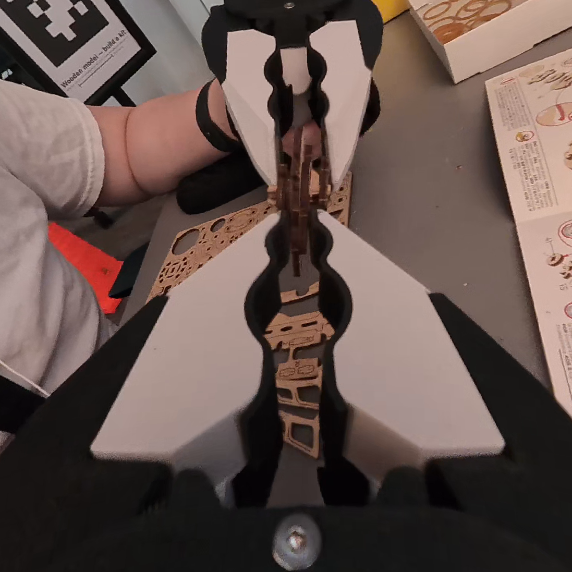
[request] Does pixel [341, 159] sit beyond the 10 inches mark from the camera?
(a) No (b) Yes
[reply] a
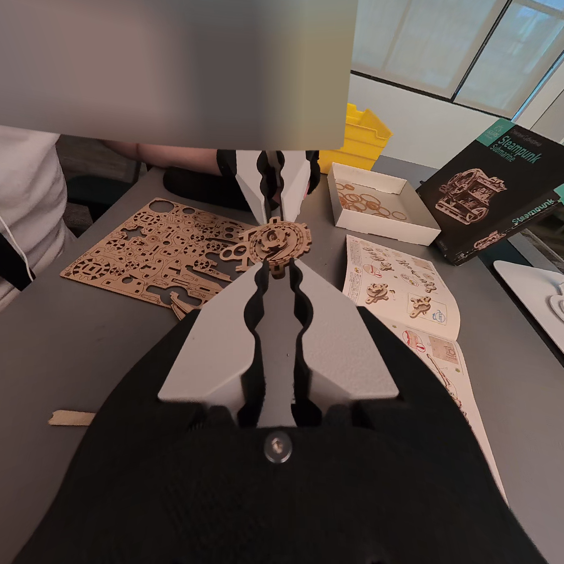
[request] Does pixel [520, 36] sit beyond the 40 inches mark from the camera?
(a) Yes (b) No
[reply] a
